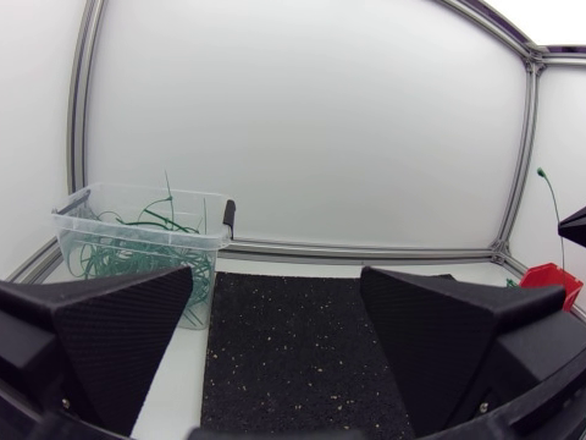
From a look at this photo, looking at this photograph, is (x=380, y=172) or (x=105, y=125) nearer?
(x=105, y=125)

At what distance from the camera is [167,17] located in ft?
1.455

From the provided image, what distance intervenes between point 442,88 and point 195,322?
785 mm

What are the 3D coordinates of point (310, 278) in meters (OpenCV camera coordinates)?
(0.038, 0.124, 0.582)

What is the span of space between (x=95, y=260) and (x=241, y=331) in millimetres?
240

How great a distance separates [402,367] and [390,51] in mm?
690

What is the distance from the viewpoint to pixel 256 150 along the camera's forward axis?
597mm

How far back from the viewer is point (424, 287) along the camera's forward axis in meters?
0.070

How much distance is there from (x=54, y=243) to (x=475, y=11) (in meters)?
1.266

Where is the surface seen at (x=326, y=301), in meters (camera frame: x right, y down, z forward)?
(0.065, 0.154, 0.509)

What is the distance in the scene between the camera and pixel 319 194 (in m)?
0.661

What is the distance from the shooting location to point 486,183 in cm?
75.0

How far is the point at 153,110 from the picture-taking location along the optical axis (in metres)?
0.520

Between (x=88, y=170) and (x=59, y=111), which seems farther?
(x=88, y=170)

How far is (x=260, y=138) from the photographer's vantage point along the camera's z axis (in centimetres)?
58.8

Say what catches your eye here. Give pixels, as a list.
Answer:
- red box [552, 278]

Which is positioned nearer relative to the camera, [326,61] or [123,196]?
[123,196]

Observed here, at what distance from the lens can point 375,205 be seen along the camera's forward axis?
698 millimetres
